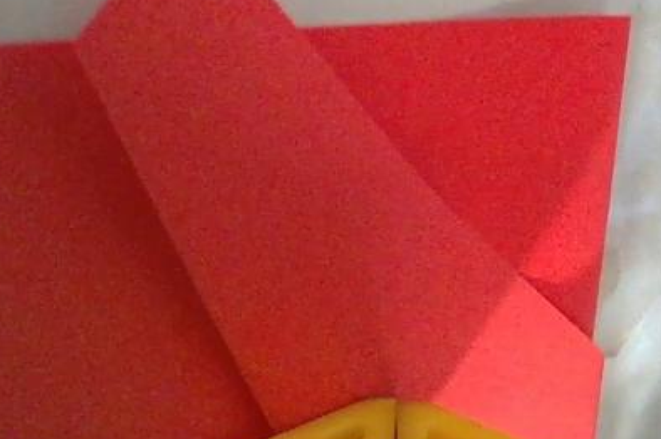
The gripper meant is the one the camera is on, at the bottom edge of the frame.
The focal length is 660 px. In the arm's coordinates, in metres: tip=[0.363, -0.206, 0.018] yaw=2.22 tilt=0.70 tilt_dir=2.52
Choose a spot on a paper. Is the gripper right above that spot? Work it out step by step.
Paper: pixel (287, 222)
Where the gripper would land: (384, 424)
Offset right in the picture ≈ -0.016 m
Offset up in the picture ≈ 0.035 m
Picture right, in the arm's axes = (cos(yaw), sin(yaw)) = (cos(2.22), sin(2.22)) = (-0.605, 0.797)
Picture up, in the arm's axes = (-sin(yaw), cos(yaw)) = (-0.797, -0.605)
Move = offset right × picture right + offset up × picture up = -0.016 × (-0.605, 0.797) + 0.035 × (-0.797, -0.605) = (-0.018, -0.034) m
New position = tip + move = (0.363, -0.206) + (-0.018, -0.034) = (0.345, -0.240) m
Length of the move = √((-0.018)² + (-0.034)²) = 0.038 m
Lined up (within 0.02 m)? 0.038 ≥ 0.02, so no
